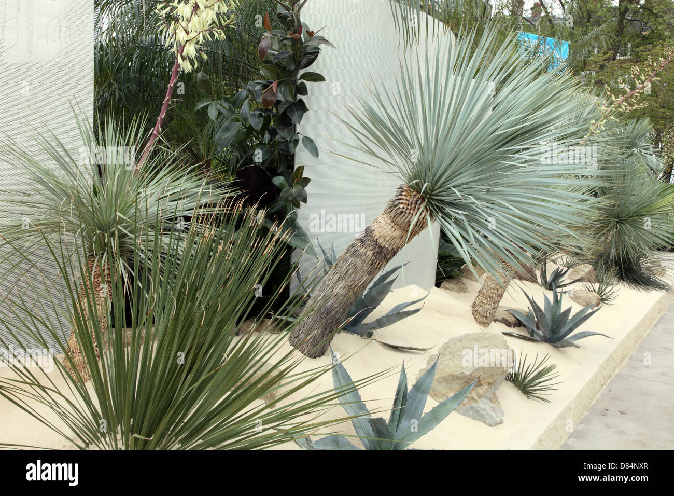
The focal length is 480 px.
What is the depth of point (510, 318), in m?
4.512
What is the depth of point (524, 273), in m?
5.938
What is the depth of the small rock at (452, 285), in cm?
534.4
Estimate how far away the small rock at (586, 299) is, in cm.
580.5
